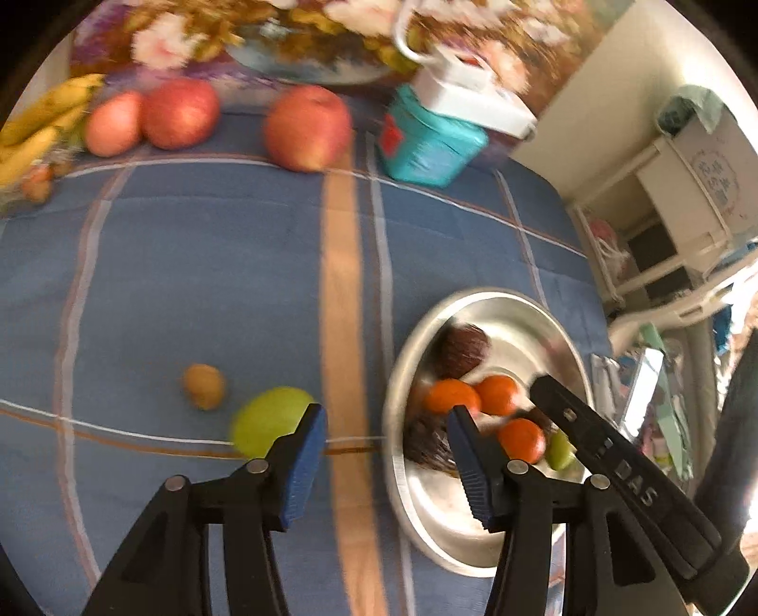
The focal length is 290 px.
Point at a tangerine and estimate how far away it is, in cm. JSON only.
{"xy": [446, 394], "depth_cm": 18.4}
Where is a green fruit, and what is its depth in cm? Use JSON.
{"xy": [272, 415], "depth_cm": 13.2}
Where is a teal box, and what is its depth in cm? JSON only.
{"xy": [425, 148], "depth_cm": 21.8}
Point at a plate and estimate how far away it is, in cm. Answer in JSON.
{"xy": [530, 343], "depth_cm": 25.3}
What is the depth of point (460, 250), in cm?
25.5
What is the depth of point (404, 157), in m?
0.232
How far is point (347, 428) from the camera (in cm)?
17.5
